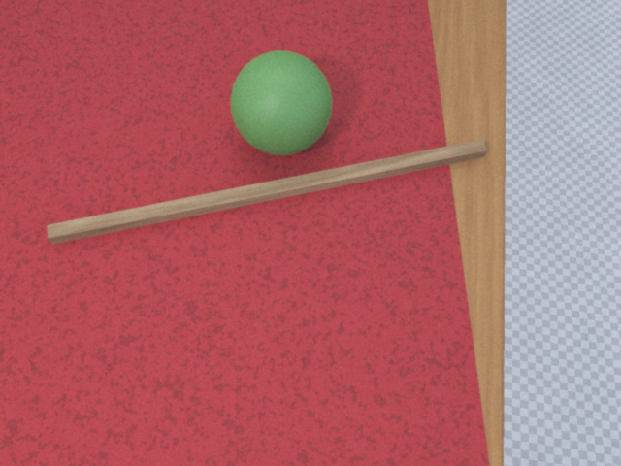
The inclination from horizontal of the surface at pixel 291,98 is 36°.
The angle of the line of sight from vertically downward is 26°.
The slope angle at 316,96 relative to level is 50°.
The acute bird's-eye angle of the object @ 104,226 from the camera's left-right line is 13°.
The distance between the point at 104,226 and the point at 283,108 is 13.7 cm.
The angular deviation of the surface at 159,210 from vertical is 89°.
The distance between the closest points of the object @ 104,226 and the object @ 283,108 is 1.5 cm.
